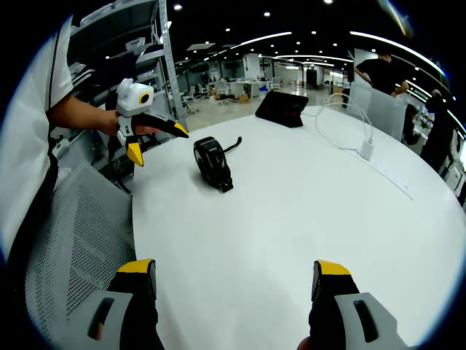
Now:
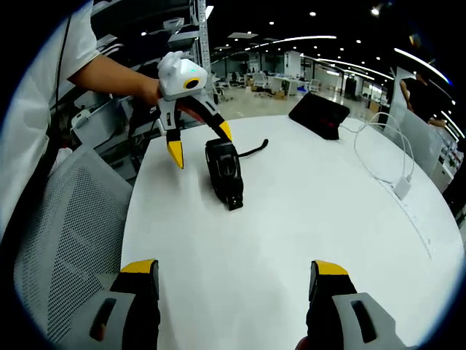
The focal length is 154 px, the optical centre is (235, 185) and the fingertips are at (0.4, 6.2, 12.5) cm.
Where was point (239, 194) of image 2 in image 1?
[228, 178]
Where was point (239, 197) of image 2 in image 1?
[229, 181]
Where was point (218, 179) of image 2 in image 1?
[209, 169]
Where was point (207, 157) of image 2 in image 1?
[196, 155]
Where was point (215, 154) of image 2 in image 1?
[204, 149]
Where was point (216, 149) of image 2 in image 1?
[204, 145]
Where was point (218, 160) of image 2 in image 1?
[208, 152]
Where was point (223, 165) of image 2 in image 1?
[213, 156]
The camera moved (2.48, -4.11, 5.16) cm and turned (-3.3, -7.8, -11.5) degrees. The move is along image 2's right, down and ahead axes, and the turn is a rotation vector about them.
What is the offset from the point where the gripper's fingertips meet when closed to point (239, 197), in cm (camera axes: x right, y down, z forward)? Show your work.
Match in image 1: (229, 181)
Lens distortion: small
With the camera's turn undone = (229, 181) rotated by (3.3, 7.8, 11.5) degrees = (252, 173)
Shift in y = 173 - 197 = -24 px
Pixels from centre = 173 - 185 = -12 px
Depth = (focal length × move down - pixels from centre × move ahead) / shift = (154 × (-4.11) - (-12) × 5.16) / (-24) = (-632.94 - (-61.92)) / (-24) = -571.02 / (-24) = 23.8 cm
Right of the camera = (x - centre x) × depth / focal length = (239 - 235) × 23.8 / 154 = 0.6 cm
Down from the camera = (y - centre y) × depth / focal length = (197 - 185) × 23.8 / 154 = 1.9 cm
Offset = (right, down, depth) - fingertips = (0.6, 1.9, 23.8) - (0.4, 6.2, 12.5) = (0.2, -4.3, 11.3) cm
Is that point where the fingertips would close? no
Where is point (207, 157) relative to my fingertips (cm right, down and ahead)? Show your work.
Match in image 1: (196, 155)
Lens distortion: small
With the camera's turn undone = (196, 155) rotated by (3.3, 7.8, 11.5) degrees = (225, 141)
Shift in x = 225 - 207 = 18 px
Pixels from centre = 225 - 235 = -10 px
Depth = (focal length × move right - pixels from centre × move ahead) / shift = (154 × 2.48 - (-10) × 5.16) / 18 = (381.92 - (-51.6)) / 18 = 433.52 / 18 = 24.1 cm
Right of the camera = (x - centre x) × depth / focal length = (207 - 235) × 24.1 / 154 = -4.4 cm
Down from the camera = (y - centre y) × depth / focal length = (157 - 185) × 24.1 / 154 = -4.4 cm
Offset = (right, down, depth) - fingertips = (-4.4, -4.4, 24.1) - (0.4, 6.2, 12.5) = (-4.8, -10.6, 11.6) cm
Is that point where the fingertips would close? no
